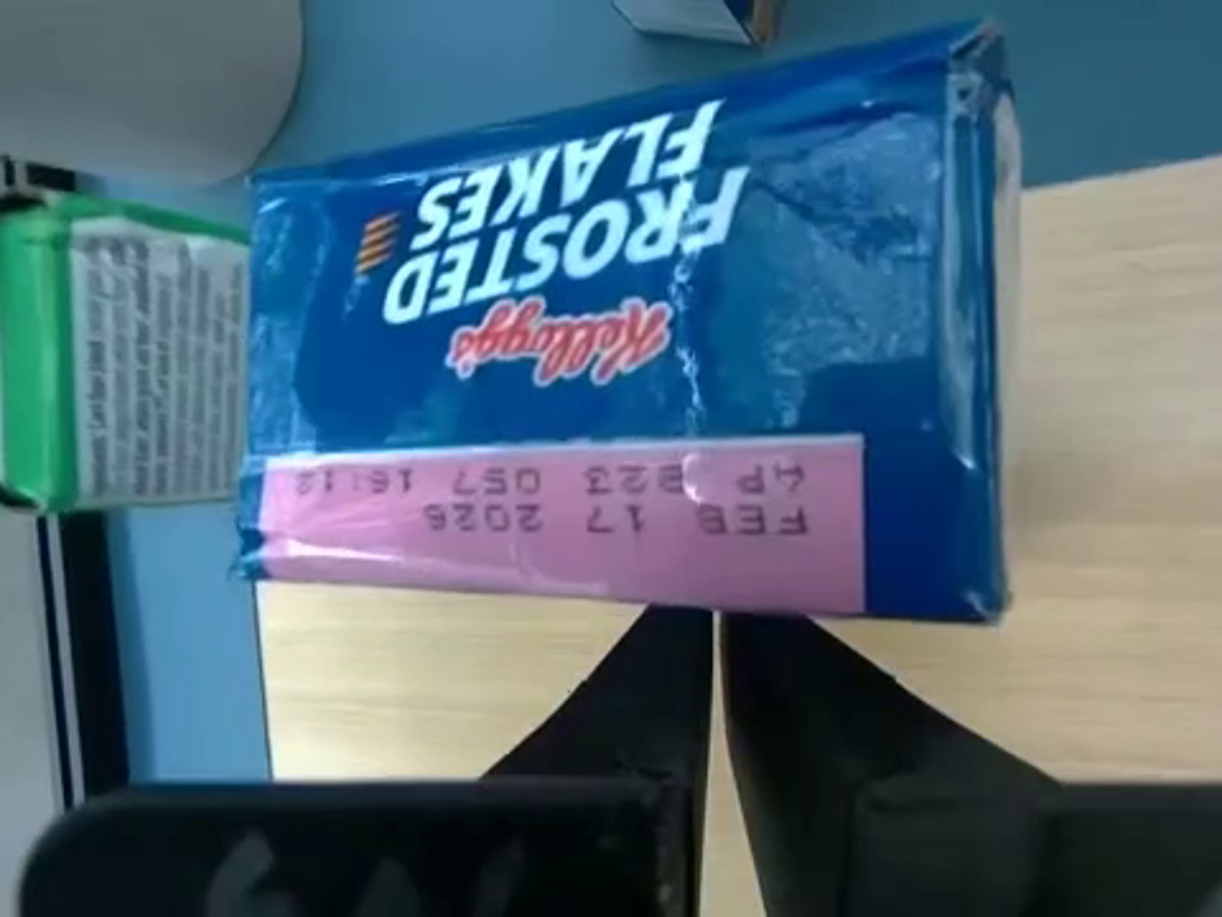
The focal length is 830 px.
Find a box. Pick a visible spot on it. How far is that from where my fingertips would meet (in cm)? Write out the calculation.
Where the fingertips would meet: at (715, 610), depth ≈ 11.0 cm
Box: at (34, 317), depth ≈ 9.4 cm
Ahead = object depth − fingertip depth = 9.4 − 11.0 = -1.6 cm
Right of the fingertips ≈ -8.0 cm
Down from the fingertips ≈ -3.6 cm
Total distance = √(ahead² + right² + down²) = √((-1.6)² + (-8.0)² + (-3.6)²) = 8.9 cm
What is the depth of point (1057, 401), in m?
0.16
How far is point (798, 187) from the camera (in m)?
0.06
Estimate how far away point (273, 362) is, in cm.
8.6
